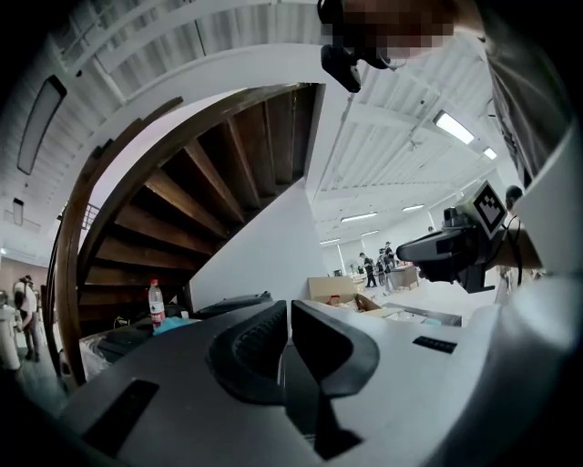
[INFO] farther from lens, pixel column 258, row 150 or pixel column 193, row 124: pixel column 258, row 150
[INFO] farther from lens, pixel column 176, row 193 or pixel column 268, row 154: pixel column 268, row 154
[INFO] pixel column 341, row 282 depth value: 155.9 cm
